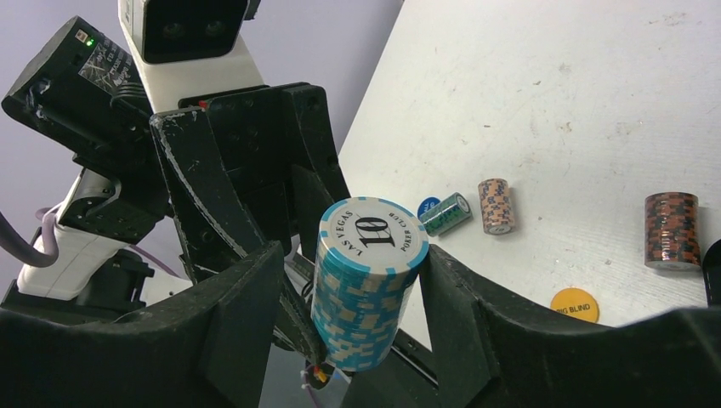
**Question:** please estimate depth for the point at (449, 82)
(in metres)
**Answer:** About 0.684 m

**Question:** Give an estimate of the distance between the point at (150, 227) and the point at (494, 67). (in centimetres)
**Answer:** About 56.6 cm

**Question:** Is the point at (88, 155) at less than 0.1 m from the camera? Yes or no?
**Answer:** No

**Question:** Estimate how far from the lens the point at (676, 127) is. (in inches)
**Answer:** About 15.2 in

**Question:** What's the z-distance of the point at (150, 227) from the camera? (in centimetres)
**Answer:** About 28.8 cm

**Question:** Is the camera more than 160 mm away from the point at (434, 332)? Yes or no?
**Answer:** No

